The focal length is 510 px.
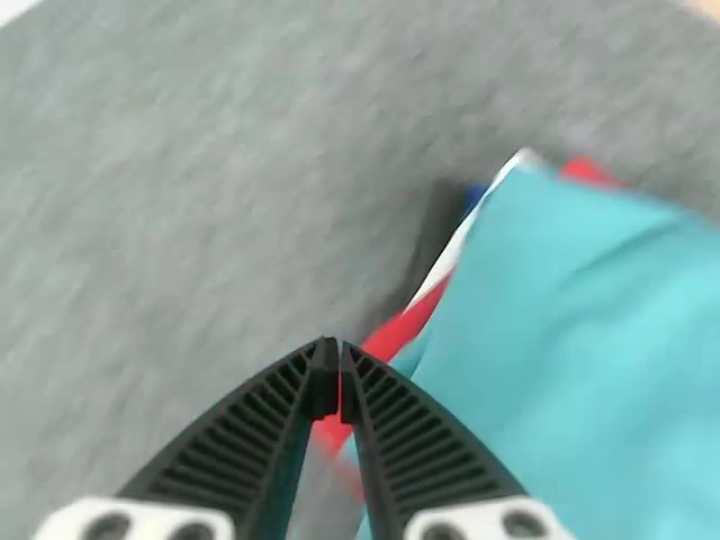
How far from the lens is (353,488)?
0.253 meters

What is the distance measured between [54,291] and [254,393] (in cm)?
23.2

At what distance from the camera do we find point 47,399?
0.885 feet

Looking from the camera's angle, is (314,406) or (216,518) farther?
(314,406)

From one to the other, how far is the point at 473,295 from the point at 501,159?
4.48 inches

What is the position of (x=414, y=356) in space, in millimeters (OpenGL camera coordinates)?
(18, -35, -208)

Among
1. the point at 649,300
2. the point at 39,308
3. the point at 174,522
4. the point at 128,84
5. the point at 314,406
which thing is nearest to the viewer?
the point at 174,522

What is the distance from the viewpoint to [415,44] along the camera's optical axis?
1.018 feet

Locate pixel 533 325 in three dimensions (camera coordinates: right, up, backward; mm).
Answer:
(65, -22, -202)

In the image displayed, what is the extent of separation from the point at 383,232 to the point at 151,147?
148 millimetres

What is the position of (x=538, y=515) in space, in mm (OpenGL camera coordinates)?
(25, -36, -76)

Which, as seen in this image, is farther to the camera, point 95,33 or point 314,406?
point 95,33

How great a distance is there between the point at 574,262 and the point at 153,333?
21.5 cm

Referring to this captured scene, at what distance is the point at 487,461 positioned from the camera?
0.090 m

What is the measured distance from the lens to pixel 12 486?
0.854ft

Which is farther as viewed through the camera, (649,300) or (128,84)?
(128,84)

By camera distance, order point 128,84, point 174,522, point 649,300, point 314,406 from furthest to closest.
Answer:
1. point 128,84
2. point 649,300
3. point 314,406
4. point 174,522

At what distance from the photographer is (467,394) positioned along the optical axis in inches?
7.72

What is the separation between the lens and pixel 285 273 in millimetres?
281

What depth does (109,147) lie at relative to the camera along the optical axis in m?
0.304

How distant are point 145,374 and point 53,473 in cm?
6.7

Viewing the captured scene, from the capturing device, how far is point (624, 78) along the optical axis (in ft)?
0.977

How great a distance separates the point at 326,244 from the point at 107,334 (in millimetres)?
128
